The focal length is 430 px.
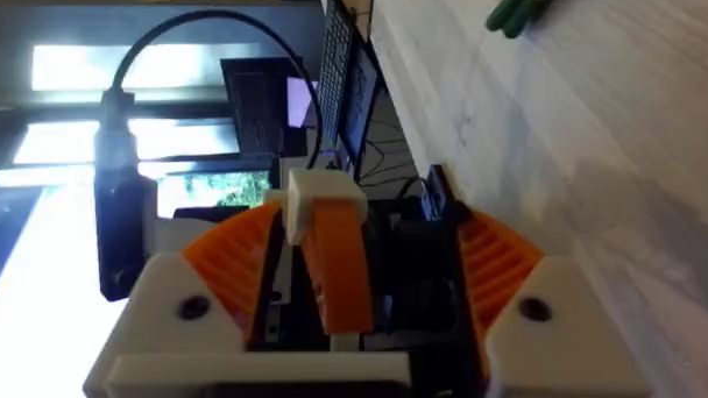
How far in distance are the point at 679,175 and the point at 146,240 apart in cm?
32.0

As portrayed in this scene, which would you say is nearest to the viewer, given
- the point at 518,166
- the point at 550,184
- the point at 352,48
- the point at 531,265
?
the point at 531,265

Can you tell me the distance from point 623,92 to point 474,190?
19.7 cm

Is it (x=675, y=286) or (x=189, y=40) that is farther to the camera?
(x=189, y=40)

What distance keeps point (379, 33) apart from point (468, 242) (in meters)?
0.667

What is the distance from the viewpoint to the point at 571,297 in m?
0.144

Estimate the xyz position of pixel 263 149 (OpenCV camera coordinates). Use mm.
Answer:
(-434, -239, 2045)

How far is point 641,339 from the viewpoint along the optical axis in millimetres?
222

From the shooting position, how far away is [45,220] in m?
3.142

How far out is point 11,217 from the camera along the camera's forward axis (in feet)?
10.207

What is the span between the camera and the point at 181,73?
3232 millimetres

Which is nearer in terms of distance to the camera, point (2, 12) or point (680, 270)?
point (680, 270)

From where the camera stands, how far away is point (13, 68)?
306.6 centimetres

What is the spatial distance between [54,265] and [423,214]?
3326 mm

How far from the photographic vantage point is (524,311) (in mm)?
144

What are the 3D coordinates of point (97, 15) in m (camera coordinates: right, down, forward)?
(-1.706, -1.221, 2.796)

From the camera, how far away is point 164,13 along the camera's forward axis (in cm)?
285.4

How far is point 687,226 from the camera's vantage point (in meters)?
0.191

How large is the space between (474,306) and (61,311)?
3437mm

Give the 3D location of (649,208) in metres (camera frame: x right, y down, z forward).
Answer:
(0.146, 0.005, 0.211)

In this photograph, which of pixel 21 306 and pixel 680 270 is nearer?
pixel 680 270

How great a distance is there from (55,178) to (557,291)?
151.73 inches

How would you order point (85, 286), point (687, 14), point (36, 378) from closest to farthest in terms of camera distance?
point (687, 14), point (36, 378), point (85, 286)
